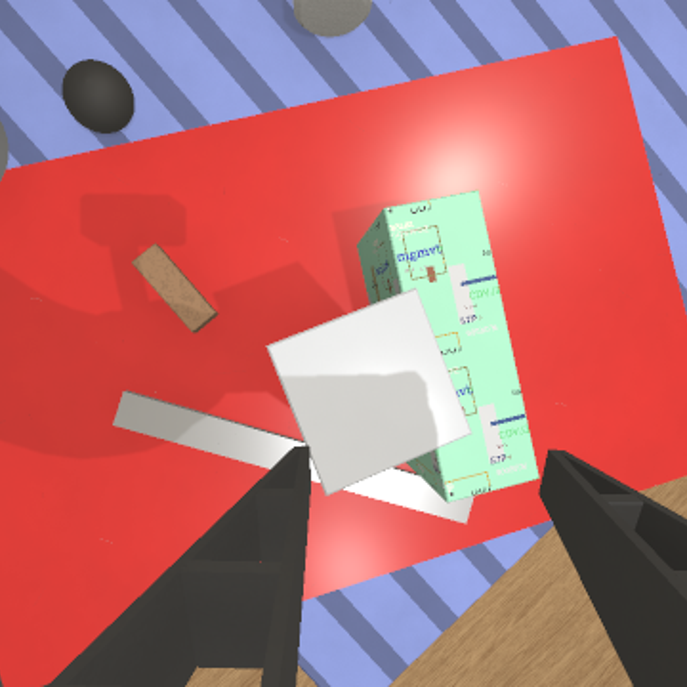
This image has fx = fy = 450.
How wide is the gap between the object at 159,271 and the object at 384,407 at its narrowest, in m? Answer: 0.046 m
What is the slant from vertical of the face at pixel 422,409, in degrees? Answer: 90 deg
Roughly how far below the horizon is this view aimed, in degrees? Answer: 82 deg
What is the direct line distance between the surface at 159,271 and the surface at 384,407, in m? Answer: 0.208 m
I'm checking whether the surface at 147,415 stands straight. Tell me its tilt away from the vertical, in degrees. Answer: 90 deg
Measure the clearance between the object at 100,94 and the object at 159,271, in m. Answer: 0.079 m
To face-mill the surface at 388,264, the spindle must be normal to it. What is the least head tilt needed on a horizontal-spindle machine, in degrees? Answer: 1 deg
